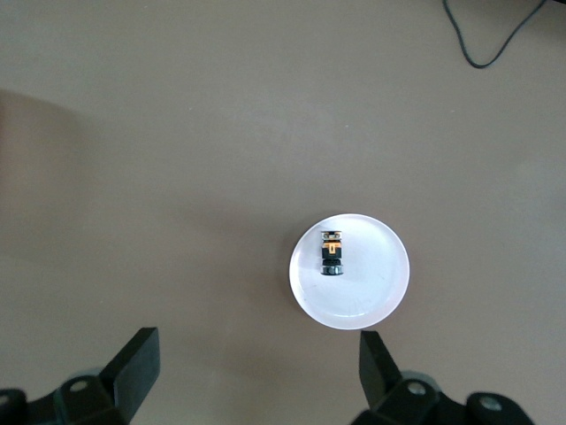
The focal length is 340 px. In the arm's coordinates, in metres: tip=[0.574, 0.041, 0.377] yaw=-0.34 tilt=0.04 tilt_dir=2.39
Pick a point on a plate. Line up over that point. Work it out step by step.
Plate: at (377, 296)
Spot straight below the gripper: (285, 227)
Error right in the image ≈ 0.146 m
Error up in the image ≈ -0.112 m
Image right, in the arm's axes = (cos(yaw), sin(yaw)) = (cos(-0.34), sin(-0.34)) = (0.943, -0.333)
Image up, in the arm's axes = (-sin(yaw), cos(yaw)) = (0.333, 0.943)
Move = error right · image right + error up · image up = 0.146 · (0.943, -0.333) + (-0.112) · (0.333, 0.943) = (0.100, -0.154) m
New position = tip + move = (0.574, 0.041) + (0.100, -0.154) = (0.674, -0.113) m
Length of the move = √(0.100² + (-0.154)²) = 0.184 m
Lined up before the move (within 0.02 m)? 0.184 ≥ 0.02, so no
